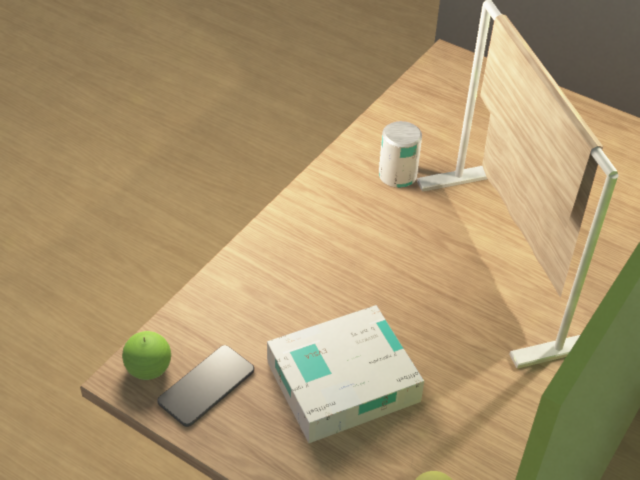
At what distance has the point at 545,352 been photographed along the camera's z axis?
66.00 inches

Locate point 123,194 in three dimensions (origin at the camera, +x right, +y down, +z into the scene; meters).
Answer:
(-0.546, -0.126, 2.836)

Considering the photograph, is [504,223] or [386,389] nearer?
[386,389]

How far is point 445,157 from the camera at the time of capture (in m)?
2.022

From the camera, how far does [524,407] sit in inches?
63.56

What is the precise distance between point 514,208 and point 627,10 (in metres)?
0.516

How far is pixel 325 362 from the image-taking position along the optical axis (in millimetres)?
1595

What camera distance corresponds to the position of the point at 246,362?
165.1 centimetres

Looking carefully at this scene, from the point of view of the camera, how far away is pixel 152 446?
7.477 ft

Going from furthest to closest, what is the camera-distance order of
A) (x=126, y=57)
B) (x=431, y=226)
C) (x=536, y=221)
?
(x=126, y=57) > (x=431, y=226) > (x=536, y=221)

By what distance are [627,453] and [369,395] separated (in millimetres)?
997

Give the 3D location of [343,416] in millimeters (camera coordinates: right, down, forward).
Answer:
(36, 267, 1546)

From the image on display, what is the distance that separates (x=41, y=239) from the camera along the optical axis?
8.888 feet

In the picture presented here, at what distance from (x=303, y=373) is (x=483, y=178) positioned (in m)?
0.615

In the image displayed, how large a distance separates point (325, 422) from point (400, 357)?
0.539ft

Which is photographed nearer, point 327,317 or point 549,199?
point 549,199

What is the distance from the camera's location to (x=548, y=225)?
1662 mm

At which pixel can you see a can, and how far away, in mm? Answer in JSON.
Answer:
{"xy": [400, 154], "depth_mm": 1892}
